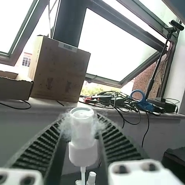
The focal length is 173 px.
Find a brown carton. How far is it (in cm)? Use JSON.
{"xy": [59, 69], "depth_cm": 58.0}
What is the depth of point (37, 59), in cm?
54.4
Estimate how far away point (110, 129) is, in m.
0.112
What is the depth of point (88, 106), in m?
0.656
